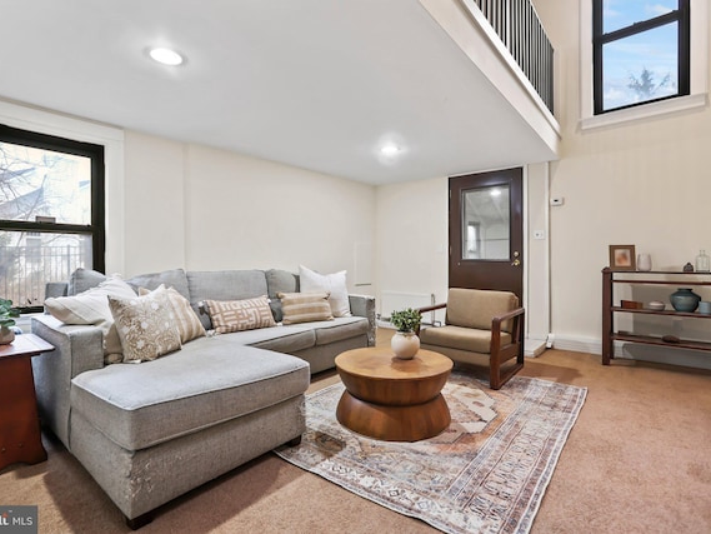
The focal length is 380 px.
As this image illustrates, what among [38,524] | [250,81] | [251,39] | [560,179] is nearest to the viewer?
[38,524]

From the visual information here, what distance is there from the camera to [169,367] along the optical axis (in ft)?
6.26

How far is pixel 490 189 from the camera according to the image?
472 centimetres

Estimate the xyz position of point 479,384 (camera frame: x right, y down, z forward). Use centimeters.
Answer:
(100, 95, 304)

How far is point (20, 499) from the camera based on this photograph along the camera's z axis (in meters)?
1.61

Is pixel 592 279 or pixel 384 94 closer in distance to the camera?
pixel 384 94

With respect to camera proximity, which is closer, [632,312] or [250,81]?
[250,81]

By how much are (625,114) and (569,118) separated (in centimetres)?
51

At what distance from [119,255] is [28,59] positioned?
149 centimetres

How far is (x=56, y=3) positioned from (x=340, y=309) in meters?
2.92

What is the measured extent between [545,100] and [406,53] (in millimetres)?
2606

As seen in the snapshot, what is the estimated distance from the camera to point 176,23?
1761mm

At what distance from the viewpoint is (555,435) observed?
7.15 ft

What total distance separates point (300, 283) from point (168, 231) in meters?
1.35

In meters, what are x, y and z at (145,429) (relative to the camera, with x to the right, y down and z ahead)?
(-0.81, 0.62, 1.43)

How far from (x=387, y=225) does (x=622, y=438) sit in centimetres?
401

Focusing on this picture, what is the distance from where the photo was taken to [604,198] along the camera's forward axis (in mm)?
3954

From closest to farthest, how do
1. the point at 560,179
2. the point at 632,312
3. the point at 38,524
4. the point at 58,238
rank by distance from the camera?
the point at 38,524 < the point at 58,238 < the point at 632,312 < the point at 560,179

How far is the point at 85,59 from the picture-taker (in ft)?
6.76

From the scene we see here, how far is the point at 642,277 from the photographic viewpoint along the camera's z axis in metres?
3.82

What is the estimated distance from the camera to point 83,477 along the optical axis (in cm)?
178

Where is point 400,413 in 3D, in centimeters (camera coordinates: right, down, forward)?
(25, 82, 211)

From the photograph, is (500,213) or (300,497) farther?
(500,213)
